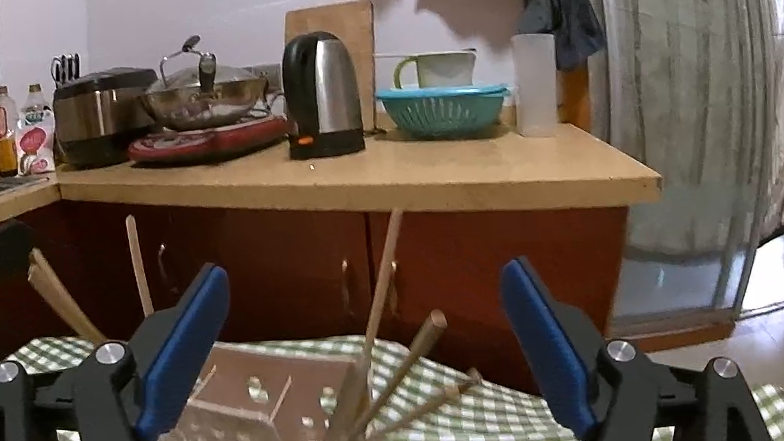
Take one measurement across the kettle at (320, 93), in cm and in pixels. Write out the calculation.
True size ≈ 13.5 cm
Edges: (285, 97), (357, 90)
Size in the image = √((357 − 285)² + (97 − 90)²) = 72 px
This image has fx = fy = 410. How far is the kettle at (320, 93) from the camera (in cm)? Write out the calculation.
Distance = focal length × true size ÷ size in the image = 410 × 13.5 ÷ 72 = 76.9 cm
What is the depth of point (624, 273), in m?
1.233
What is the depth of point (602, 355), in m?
0.069
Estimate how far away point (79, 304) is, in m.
0.764
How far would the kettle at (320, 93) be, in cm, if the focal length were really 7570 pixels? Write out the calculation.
Distance = focal length × true size ÷ size in the image = 7570 × 13.5 ÷ 72 = 1419.4 cm
